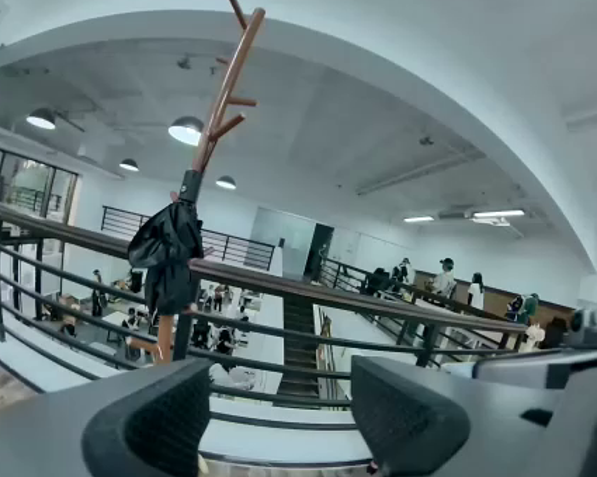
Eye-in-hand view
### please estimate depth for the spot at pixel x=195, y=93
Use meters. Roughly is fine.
Approx. 2.95 meters

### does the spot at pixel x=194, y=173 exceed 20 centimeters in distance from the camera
Yes

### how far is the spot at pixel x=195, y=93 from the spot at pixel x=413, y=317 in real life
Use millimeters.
Approx. 4107 millimeters

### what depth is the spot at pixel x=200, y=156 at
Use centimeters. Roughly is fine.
Approx. 42 centimeters

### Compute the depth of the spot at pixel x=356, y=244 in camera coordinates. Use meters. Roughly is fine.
Approx. 6.16 meters

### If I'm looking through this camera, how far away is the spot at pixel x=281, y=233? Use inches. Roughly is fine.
Approx. 238 inches

